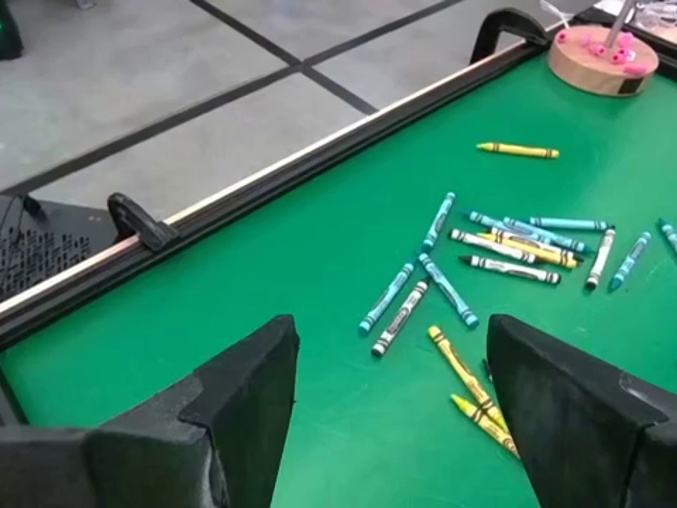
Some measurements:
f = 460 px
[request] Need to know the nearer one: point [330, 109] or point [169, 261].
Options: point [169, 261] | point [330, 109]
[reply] point [169, 261]
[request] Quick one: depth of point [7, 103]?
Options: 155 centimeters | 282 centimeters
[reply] 155 centimeters
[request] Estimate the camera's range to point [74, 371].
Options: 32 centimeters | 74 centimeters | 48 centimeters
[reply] 32 centimeters
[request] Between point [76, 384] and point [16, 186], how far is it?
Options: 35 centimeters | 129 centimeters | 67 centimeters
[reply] 129 centimeters
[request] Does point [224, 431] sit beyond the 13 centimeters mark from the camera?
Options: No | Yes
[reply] No
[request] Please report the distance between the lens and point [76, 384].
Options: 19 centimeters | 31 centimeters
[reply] 31 centimeters
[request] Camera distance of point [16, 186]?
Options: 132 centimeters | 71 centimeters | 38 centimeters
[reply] 132 centimeters
